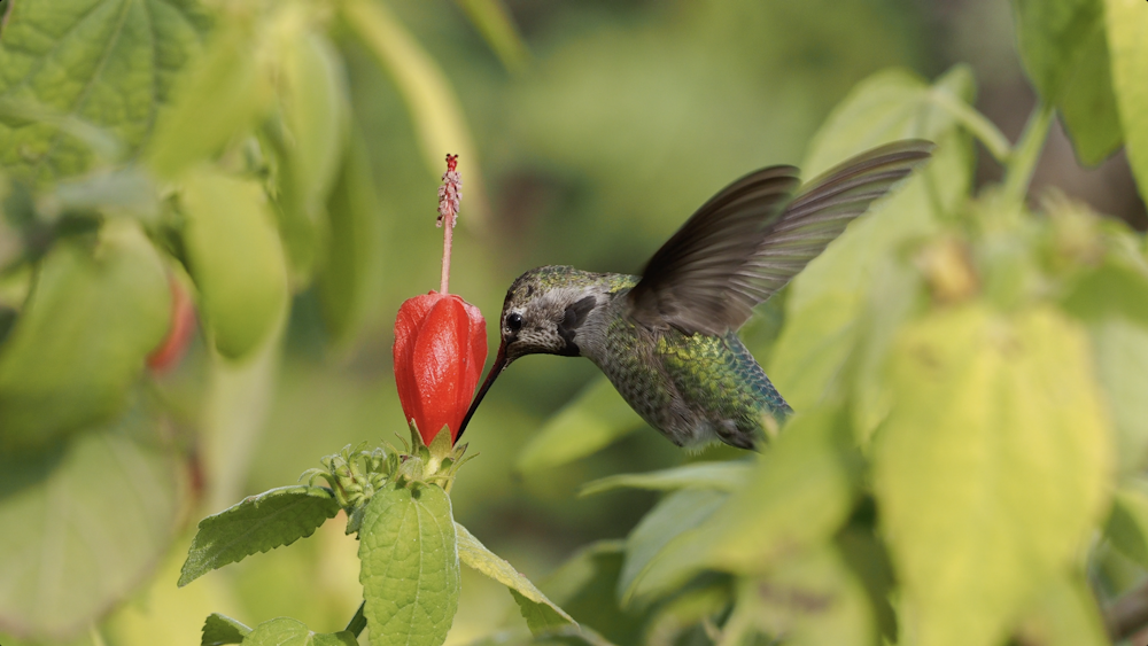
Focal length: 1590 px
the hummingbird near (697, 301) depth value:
0.321 m
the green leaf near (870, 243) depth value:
0.301 m
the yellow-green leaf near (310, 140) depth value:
0.291 m
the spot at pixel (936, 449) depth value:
0.187 m
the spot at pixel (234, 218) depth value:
0.263 m
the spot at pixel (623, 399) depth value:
0.331 m
